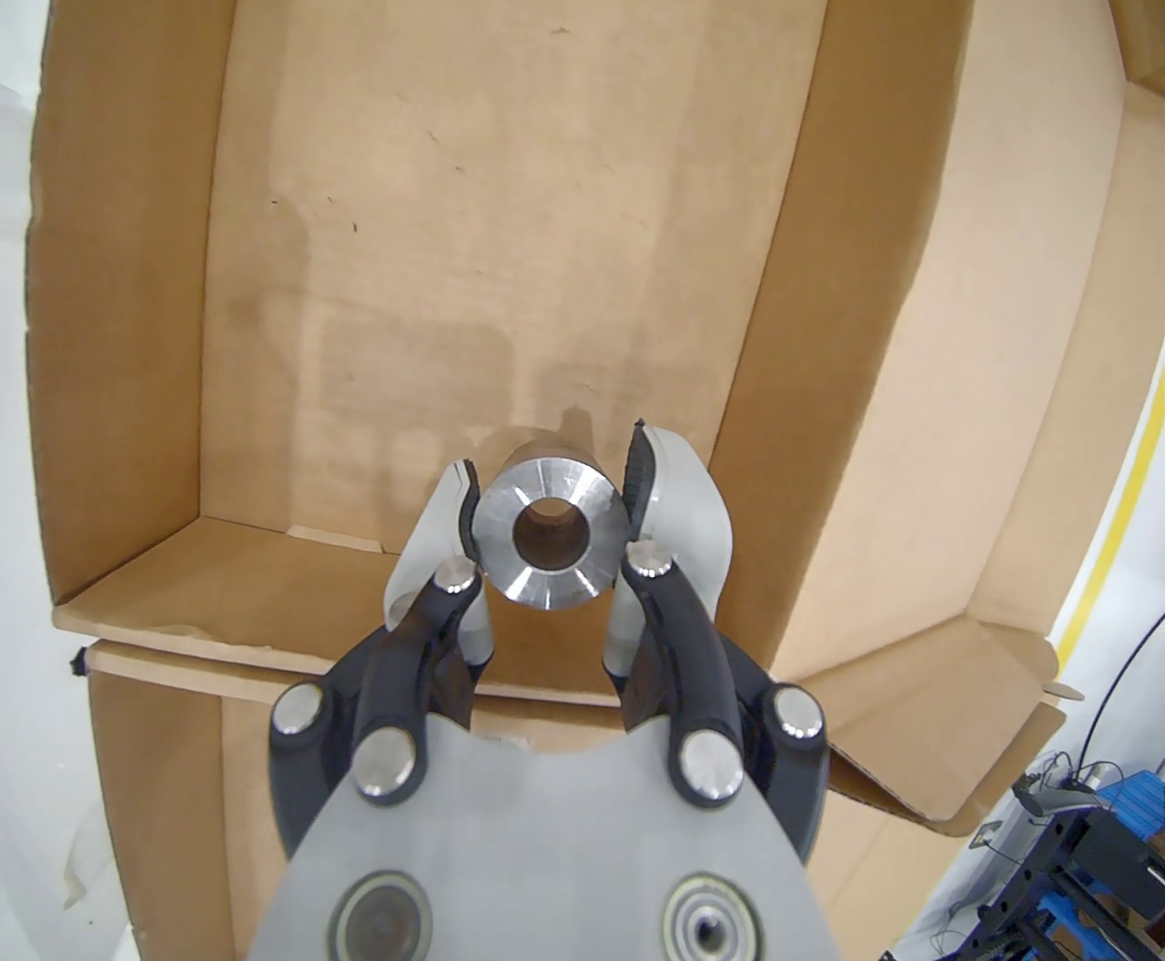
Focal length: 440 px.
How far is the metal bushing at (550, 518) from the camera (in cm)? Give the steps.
Real size: about 3.8 cm
Edge pixels: (550, 456), (550, 610)
Apparent size = 610 - 456 = 154 px
Distance = focal length * real size / apparent size = 440 * 3.8 / 154 = 10.9 cm
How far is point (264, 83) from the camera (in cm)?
13.5
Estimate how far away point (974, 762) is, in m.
0.137
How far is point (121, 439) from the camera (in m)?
0.124
